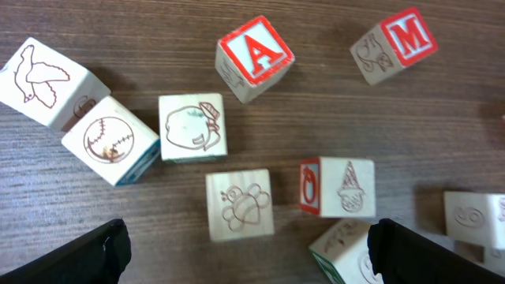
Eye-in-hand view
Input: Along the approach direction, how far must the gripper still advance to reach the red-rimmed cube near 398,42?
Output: 8.7cm
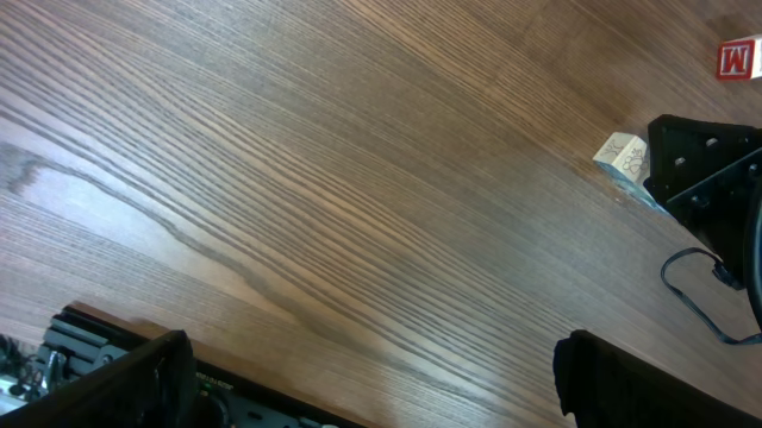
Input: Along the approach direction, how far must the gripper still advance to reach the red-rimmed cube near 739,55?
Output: 27.0cm
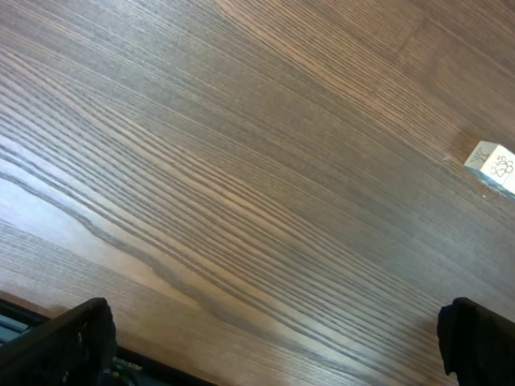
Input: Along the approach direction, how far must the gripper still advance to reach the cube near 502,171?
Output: 24.0cm
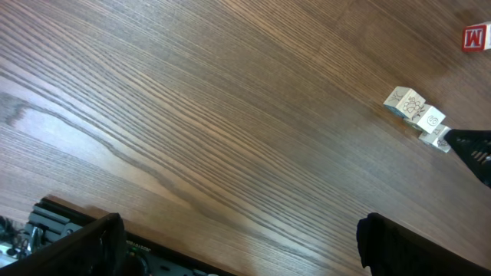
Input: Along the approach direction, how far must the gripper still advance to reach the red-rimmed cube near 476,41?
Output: 26.8cm
